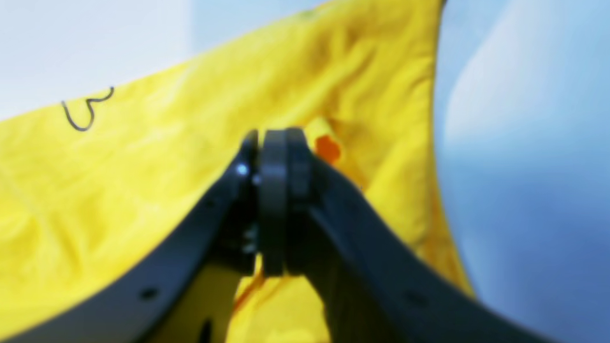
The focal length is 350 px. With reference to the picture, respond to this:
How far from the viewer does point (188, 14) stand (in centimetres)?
22.5

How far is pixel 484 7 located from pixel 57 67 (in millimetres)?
287

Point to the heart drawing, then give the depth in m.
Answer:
[87,111], 0.235 m

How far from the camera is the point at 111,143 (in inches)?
8.89

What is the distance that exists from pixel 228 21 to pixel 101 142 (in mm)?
118

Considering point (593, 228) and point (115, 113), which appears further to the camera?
point (115, 113)

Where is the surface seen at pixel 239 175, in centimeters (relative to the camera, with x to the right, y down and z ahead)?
(-1.8, 0.1, 9.4)

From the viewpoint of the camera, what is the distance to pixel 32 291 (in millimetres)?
204

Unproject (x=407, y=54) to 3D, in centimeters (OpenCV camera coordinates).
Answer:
(5.1, -5.9, 18.0)

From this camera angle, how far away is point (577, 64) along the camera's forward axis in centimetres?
15.9

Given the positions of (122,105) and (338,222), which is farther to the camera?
(122,105)

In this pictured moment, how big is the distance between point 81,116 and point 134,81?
1.93 inches

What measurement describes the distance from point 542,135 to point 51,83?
316mm

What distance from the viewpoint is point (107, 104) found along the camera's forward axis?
23.2 cm

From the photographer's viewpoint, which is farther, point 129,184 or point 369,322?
point 129,184

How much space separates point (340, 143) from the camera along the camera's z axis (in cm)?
17.0

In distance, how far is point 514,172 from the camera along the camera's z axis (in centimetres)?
15.9

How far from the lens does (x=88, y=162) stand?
22.8 centimetres
